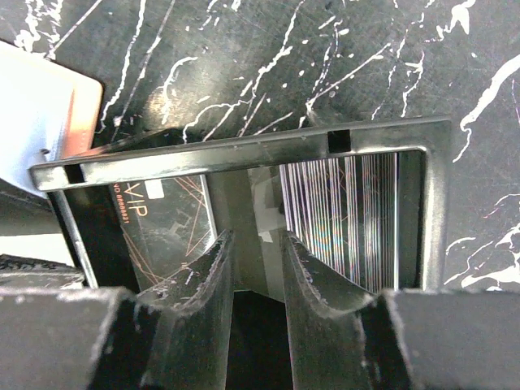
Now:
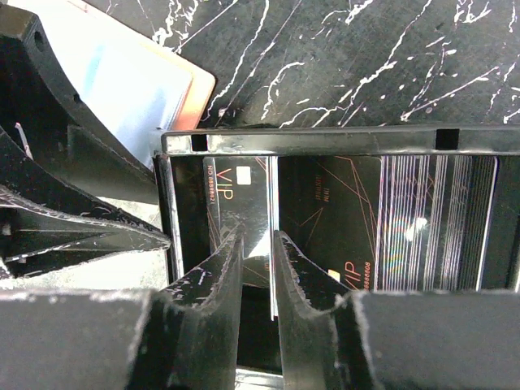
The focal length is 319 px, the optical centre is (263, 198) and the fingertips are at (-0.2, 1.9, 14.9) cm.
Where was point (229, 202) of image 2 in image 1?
[145, 219]
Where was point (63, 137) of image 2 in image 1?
out of view
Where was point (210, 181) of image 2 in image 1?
[119, 199]
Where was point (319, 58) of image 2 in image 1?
[212, 51]
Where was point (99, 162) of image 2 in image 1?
out of view
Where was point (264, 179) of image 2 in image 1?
[177, 190]
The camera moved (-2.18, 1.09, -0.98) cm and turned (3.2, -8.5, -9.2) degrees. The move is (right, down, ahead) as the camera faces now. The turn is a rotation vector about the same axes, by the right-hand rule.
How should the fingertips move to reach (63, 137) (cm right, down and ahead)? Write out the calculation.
Match in image 1: out of view, so can't triangulate
Depth ≈ 16.0 cm
Right of the camera = (x - centre x) × depth / focal length = (63 - 263) × 16.0 / 319 = -10.0 cm
Down from the camera = (y - centre y) × depth / focal length = (137 - 198) × 16.0 / 319 = -3.1 cm
From the fingertips = (right, down, depth) - fingertips = (-10.0, -3.1, 16.0) - (-0.2, 1.9, 14.9) = (-9.8, -5.0, 1.1) cm
Would closing now pinch that exact spot? no
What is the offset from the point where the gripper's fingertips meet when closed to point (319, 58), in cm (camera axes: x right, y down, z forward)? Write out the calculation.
Match in image 1: (212, 51)
Lens distortion: small
Corrected for the turn = (212, 51) rotated by (-3.2, 8.5, 9.2) degrees = (282, 71)
Shift in x = 282 - 319 = -37 px
Pixels from centre = 282 - 263 = 19 px
Depth = (focal length × move right - pixels from centre × move ahead) / shift = (319 × (-2.18) - 19 × (-0.98)) / (-37) = (-695.42 - (-18.62)) / (-37) = -676.8 / (-37) = 18.3 cm
Right of the camera = (x - centre x) × depth / focal length = (319 - 263) × 18.3 / 319 = 3.2 cm
Down from the camera = (y - centre y) × depth / focal length = (58 - 198) × 18.3 / 319 = -8.0 cm
From the fingertips = (right, down, depth) - fingertips = (3.2, -8.0, 18.3) - (-0.2, 1.9, 14.9) = (3.4, -9.9, 3.4) cm
Would closing now pinch that exact spot? no
